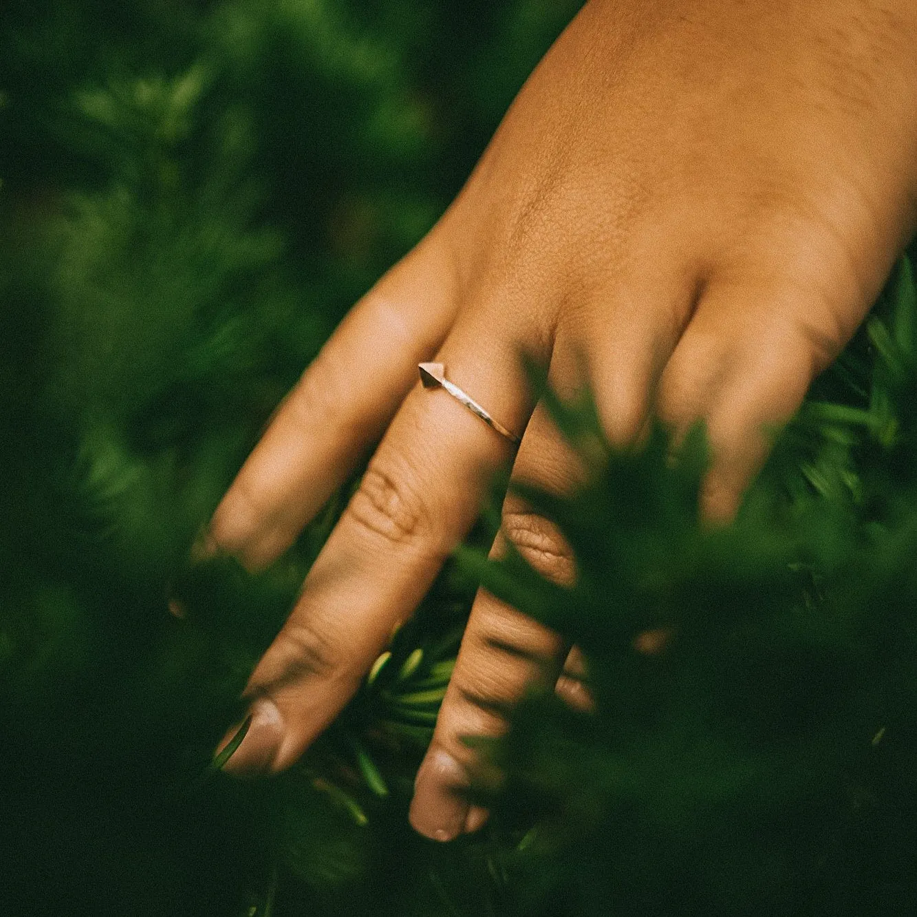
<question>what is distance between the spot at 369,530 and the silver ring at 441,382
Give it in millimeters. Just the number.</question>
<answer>24</answer>
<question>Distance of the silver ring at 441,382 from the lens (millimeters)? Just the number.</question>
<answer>162</answer>
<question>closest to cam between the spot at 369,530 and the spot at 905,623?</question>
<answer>spot at 905,623</answer>
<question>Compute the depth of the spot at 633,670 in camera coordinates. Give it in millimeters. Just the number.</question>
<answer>83</answer>
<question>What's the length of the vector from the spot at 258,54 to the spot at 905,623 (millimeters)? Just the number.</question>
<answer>107</answer>
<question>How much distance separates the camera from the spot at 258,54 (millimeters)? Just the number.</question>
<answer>143</answer>
